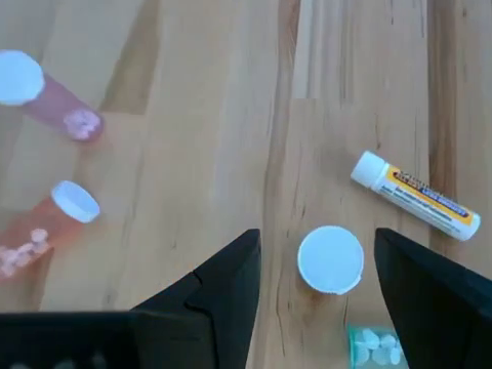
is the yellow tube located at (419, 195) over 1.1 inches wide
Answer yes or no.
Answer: no
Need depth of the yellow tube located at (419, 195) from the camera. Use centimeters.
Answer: It's 18 centimeters away.
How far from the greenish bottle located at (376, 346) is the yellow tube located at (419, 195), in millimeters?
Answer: My estimate is 84 millimeters.
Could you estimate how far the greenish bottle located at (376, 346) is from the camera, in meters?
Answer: Roughly 0.17 meters from the viewpoint.
